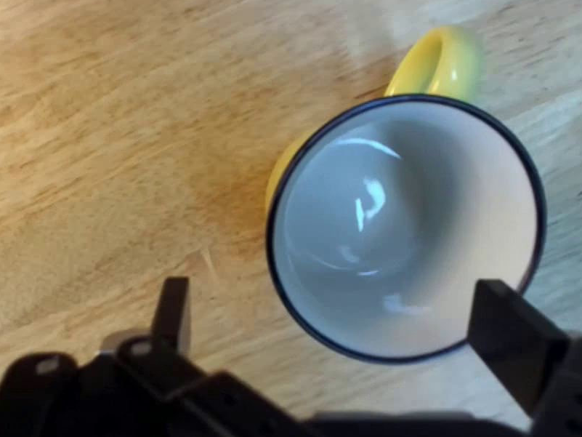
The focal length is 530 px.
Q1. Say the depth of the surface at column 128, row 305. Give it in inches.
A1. ~10.6 inches

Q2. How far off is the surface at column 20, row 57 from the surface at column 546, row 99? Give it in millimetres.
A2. ~252 millimetres

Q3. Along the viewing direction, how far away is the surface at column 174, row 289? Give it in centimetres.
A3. ~14.3 centimetres

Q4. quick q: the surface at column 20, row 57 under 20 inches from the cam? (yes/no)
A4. yes

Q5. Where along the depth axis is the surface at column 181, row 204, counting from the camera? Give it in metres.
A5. ~0.262 metres

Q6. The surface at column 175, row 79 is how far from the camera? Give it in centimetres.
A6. ~25.2 centimetres

